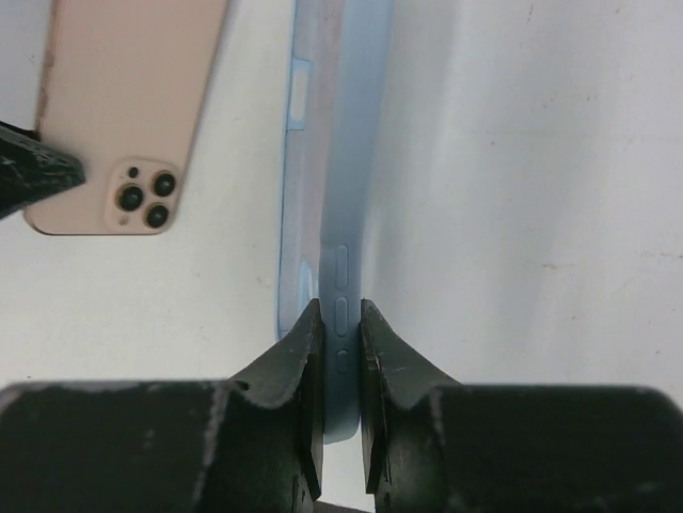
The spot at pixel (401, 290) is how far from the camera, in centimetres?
Roughly 22.3cm from the viewpoint.
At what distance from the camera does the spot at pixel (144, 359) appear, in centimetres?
25.8cm from the camera.
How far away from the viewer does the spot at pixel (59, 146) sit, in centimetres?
About 18.6cm from the camera.
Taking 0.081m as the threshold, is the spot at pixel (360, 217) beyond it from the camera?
Yes.
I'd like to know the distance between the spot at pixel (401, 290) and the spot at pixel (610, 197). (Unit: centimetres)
Estimated: 11.1cm.
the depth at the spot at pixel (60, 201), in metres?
0.196m.
